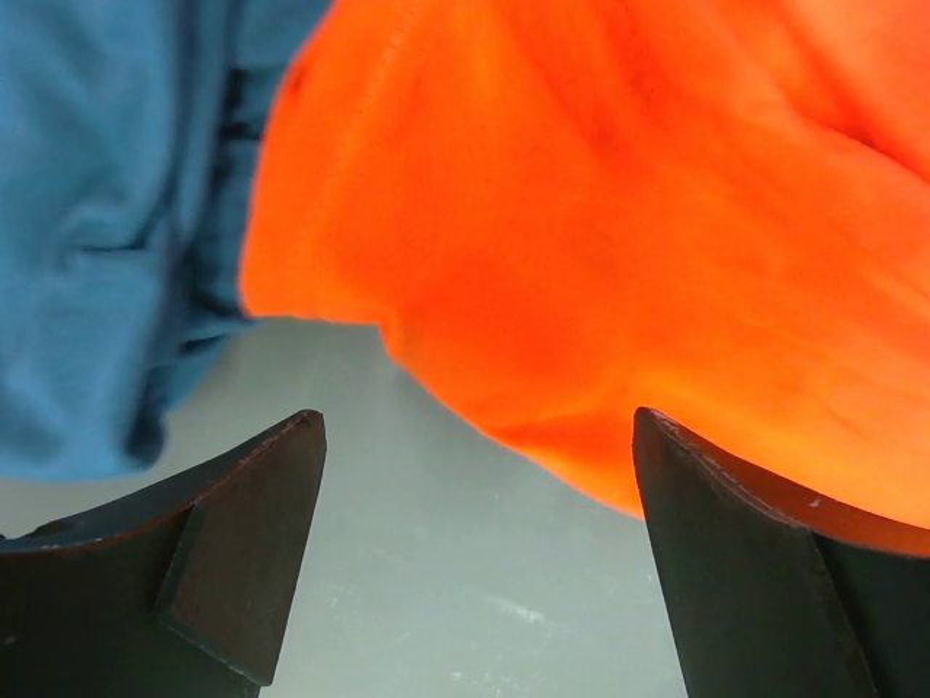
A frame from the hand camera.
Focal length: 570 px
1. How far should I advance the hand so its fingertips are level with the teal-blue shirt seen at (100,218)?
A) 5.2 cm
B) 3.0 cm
B)
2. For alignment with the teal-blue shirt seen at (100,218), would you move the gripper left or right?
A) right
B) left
B)
